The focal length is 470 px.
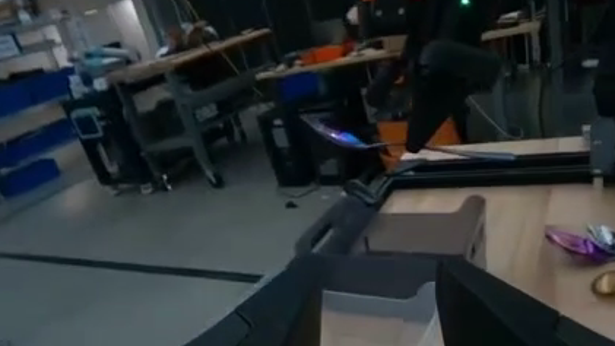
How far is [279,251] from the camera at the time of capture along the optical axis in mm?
2534

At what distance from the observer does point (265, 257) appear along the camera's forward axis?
8.279ft

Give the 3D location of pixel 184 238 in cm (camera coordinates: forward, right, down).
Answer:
(305.5, -77.3, 42.1)

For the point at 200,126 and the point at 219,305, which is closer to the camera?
the point at 219,305

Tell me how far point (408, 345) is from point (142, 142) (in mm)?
3881

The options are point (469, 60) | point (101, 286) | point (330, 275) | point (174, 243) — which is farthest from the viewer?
point (174, 243)

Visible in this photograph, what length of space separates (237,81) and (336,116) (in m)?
1.296

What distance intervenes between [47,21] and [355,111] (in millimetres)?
4207

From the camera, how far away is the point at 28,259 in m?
3.474

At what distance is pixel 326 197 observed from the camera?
9.954 feet

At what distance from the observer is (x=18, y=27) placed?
5.506 meters

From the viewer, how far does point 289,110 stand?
3257mm

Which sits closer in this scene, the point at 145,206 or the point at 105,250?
the point at 105,250

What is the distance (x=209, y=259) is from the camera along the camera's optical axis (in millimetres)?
2687

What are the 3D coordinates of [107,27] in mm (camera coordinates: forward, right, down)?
(5508, -2207, -1614)

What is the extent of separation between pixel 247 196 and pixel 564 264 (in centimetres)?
304.6

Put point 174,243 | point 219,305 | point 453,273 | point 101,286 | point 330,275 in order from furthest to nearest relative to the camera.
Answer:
1. point 174,243
2. point 101,286
3. point 219,305
4. point 330,275
5. point 453,273

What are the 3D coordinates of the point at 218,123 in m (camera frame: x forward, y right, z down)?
(4.069, -0.738, -0.412)

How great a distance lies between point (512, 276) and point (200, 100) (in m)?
3.584

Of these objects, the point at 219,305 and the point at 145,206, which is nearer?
the point at 219,305

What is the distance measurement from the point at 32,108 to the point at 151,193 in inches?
89.04

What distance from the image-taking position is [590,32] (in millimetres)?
2479

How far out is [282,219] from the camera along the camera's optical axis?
2909 mm
